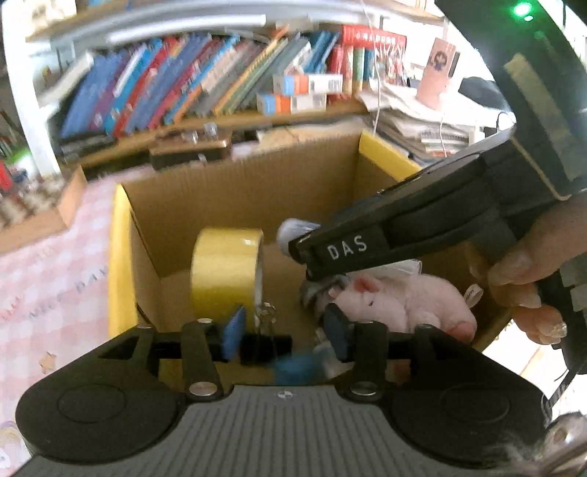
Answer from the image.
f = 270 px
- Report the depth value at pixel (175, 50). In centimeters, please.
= 40.7
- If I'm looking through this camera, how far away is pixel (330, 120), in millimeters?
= 561
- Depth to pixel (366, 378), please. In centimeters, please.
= 6.3
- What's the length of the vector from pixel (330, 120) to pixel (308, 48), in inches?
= 7.1
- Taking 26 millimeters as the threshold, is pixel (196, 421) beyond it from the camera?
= Yes.
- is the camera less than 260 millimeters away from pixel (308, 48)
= No.
